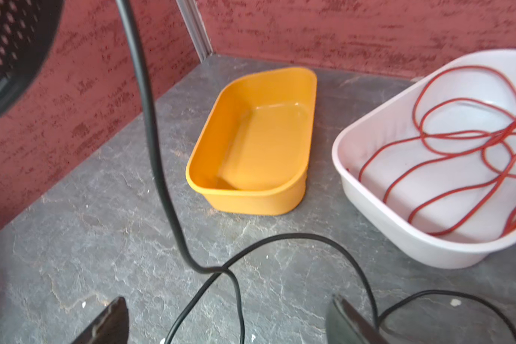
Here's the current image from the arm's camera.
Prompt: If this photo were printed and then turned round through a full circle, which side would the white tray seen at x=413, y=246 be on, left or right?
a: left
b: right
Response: b

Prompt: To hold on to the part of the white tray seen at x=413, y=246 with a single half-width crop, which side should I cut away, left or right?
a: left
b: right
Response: a

